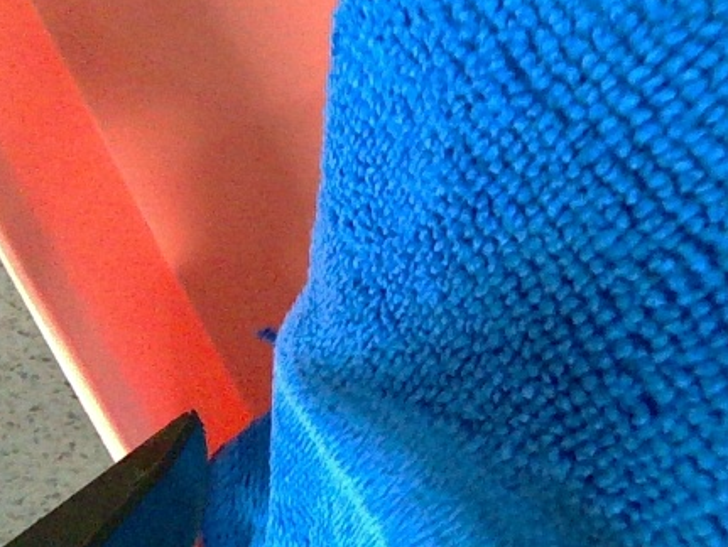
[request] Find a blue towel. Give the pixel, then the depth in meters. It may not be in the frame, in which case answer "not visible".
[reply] x=641, y=260, 0.064 metres
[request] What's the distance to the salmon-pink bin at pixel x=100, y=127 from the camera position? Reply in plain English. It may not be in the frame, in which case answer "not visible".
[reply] Maybe 0.257 metres.
